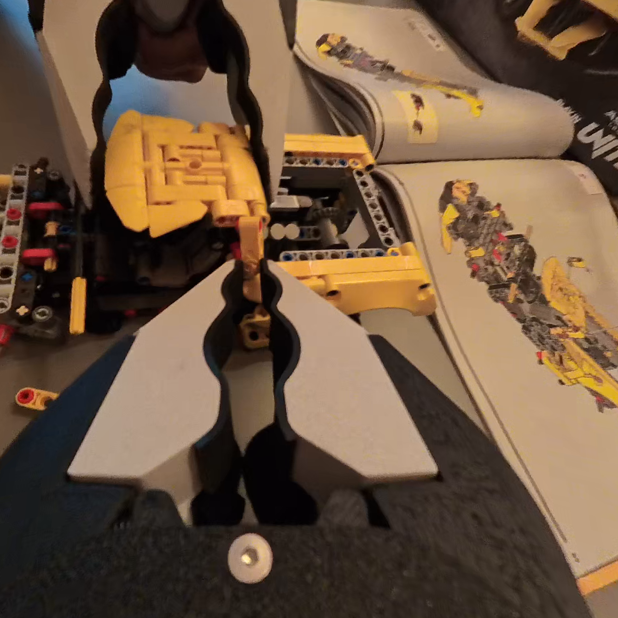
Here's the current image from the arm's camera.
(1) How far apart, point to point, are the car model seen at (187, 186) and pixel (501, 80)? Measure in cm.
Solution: 41.6 centimetres.
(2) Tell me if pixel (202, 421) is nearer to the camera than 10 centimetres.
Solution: Yes.
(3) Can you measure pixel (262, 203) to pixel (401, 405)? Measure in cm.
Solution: 10.2 centimetres.
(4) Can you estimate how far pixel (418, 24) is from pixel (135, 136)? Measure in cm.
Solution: 43.5 centimetres.
